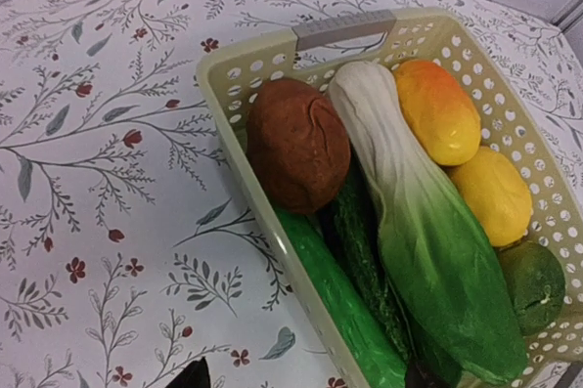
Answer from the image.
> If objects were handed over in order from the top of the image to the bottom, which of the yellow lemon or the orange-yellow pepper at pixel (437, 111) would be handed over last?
the yellow lemon
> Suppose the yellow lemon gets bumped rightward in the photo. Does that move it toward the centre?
no
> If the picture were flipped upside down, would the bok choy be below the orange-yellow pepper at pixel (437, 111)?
no
